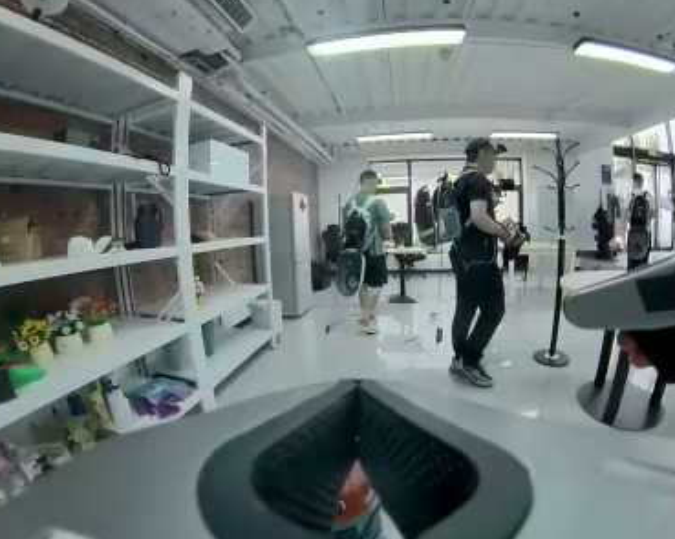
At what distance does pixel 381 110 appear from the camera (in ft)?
11.65

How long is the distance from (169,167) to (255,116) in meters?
2.09

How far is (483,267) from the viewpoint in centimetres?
144.7

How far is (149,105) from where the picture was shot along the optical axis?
123.4 cm

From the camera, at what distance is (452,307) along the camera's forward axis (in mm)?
3178

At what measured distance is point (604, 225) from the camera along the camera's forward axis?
4.07 m

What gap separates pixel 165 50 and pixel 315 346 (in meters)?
2.61

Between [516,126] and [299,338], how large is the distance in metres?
4.59

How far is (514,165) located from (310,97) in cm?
383.3

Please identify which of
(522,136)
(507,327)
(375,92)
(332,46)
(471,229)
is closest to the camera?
(471,229)

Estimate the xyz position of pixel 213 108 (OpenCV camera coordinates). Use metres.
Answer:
(-1.224, -1.532, 2.338)

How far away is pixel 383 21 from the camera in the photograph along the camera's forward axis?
175.2 centimetres

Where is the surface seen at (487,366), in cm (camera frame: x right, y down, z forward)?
(106.0, 70.9, 176.9)

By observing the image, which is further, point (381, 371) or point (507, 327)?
point (507, 327)

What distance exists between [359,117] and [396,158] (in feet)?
4.71

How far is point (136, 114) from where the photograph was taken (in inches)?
52.13

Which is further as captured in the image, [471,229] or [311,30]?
[311,30]

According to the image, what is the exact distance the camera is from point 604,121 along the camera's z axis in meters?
2.74

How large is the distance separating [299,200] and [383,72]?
172.5 cm

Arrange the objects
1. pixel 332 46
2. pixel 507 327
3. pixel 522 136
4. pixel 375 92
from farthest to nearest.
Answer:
pixel 522 136, pixel 375 92, pixel 507 327, pixel 332 46

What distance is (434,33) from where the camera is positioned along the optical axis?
1428 mm

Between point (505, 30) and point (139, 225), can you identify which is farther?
point (505, 30)

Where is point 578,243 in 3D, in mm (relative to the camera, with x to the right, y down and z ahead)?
(4919, -481, 4472)
